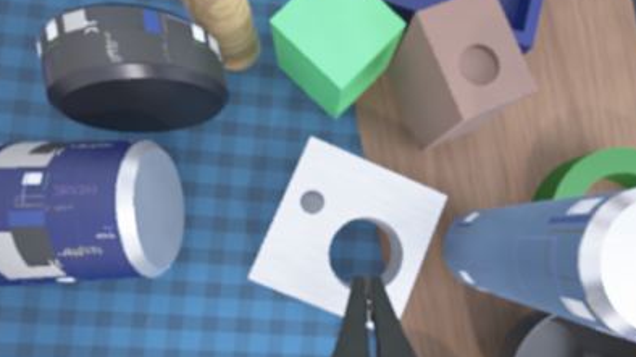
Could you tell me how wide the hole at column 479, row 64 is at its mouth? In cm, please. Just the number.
2.2

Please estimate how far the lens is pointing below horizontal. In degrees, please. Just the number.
81

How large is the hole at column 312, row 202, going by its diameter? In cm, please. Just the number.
1.5

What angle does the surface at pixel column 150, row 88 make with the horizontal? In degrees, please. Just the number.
90

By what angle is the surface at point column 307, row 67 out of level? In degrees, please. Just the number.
89

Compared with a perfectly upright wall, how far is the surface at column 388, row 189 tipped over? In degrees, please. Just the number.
90

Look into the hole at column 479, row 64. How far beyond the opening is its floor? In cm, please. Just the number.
0.4

